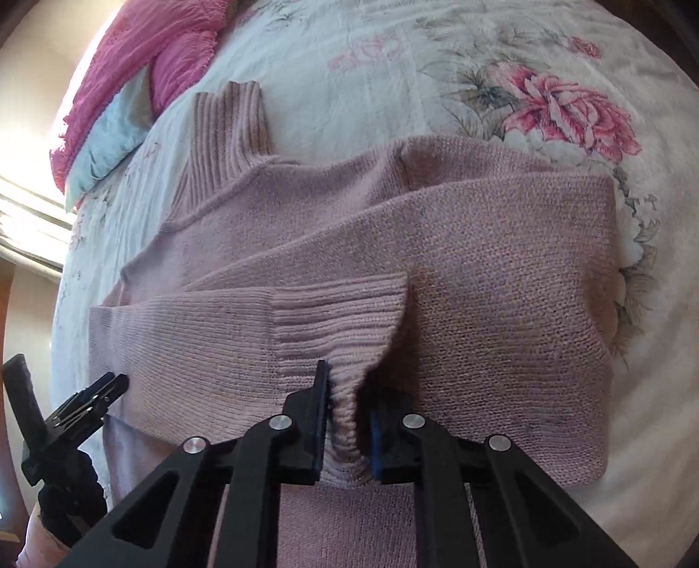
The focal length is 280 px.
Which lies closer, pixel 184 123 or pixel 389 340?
pixel 389 340

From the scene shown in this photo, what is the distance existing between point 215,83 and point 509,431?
1.489 feet

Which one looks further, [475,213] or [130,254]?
[130,254]

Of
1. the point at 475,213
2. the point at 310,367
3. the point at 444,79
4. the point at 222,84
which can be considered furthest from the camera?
the point at 222,84

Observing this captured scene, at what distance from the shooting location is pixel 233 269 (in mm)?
169

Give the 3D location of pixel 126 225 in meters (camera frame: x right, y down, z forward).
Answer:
(-0.341, -0.093, 0.324)

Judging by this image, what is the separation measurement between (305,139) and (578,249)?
0.623 ft

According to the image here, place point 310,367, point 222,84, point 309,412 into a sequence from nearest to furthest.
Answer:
point 309,412 < point 310,367 < point 222,84

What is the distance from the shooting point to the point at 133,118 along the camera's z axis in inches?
14.70

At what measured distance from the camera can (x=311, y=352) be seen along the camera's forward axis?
13.0 centimetres

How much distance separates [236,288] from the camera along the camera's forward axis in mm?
161

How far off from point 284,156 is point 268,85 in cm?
12.1

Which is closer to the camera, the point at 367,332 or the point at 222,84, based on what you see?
the point at 367,332

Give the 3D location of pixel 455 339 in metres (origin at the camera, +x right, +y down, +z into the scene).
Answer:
(0.044, 0.023, 0.108)

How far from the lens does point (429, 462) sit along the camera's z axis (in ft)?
0.200

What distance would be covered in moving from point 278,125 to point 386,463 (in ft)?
0.799

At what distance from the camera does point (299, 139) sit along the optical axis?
0.195 metres

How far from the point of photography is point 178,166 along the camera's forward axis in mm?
276

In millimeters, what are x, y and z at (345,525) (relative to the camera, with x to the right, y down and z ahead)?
(-1, 122, 104)

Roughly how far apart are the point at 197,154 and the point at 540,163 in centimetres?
26.5

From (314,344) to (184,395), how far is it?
11.4 cm

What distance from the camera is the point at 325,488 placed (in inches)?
4.56

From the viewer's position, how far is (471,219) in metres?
0.108
